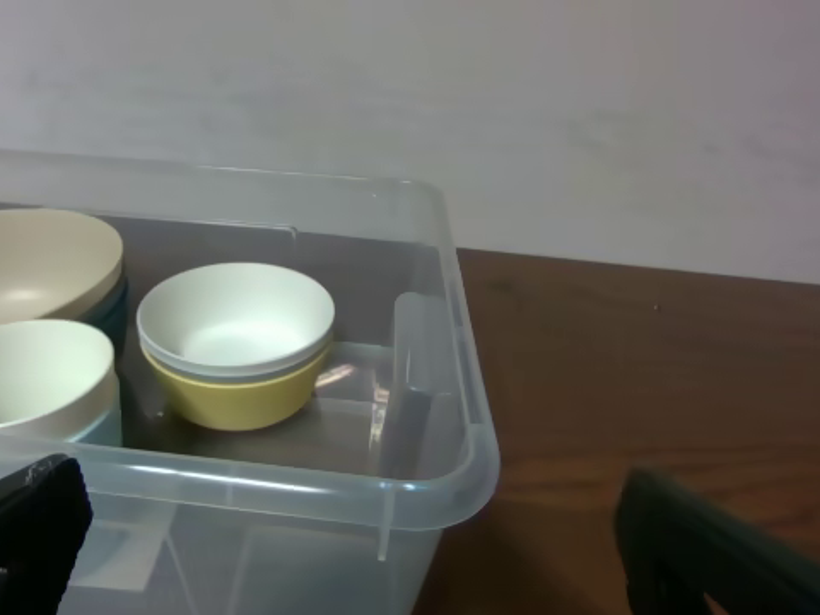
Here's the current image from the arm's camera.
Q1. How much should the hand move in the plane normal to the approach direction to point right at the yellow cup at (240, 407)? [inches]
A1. 2.4 to the left and 4.5 down

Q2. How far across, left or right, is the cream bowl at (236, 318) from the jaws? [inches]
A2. 2.9 to the left

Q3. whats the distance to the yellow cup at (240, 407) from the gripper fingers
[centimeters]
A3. 23.0

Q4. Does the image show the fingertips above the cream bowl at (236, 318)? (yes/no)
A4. no

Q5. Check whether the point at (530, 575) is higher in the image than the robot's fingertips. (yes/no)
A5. no

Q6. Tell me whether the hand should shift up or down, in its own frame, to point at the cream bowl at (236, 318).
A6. down

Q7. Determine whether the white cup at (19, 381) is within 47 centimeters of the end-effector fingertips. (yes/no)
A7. yes

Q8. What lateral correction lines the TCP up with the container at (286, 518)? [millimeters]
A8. 16 to the left

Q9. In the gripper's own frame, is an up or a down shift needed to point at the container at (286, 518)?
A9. down

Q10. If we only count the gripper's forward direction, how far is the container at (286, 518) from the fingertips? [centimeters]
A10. 4.0

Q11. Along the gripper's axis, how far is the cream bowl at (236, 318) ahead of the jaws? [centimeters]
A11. 26.8

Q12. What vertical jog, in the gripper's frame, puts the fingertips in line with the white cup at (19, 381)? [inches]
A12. 2.2 down

